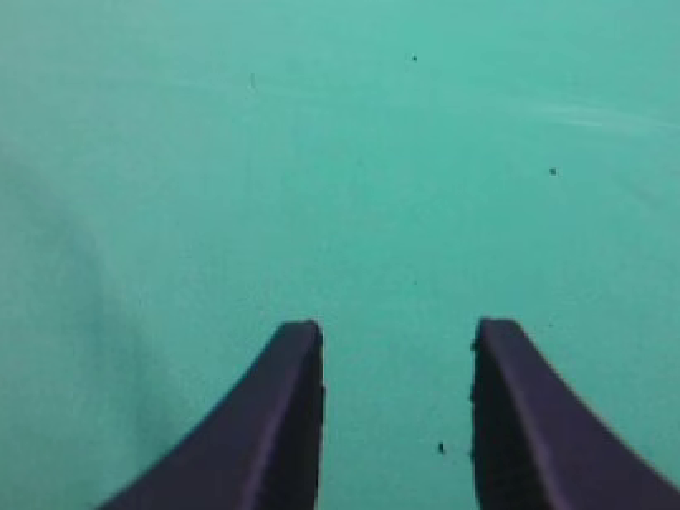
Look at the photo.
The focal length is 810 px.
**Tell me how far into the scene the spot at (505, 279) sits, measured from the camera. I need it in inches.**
12

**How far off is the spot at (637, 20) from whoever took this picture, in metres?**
0.44

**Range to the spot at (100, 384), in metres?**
0.27

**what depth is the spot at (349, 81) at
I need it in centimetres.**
39

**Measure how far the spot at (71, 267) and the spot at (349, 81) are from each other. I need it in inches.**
6

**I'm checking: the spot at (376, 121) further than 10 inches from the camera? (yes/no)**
yes

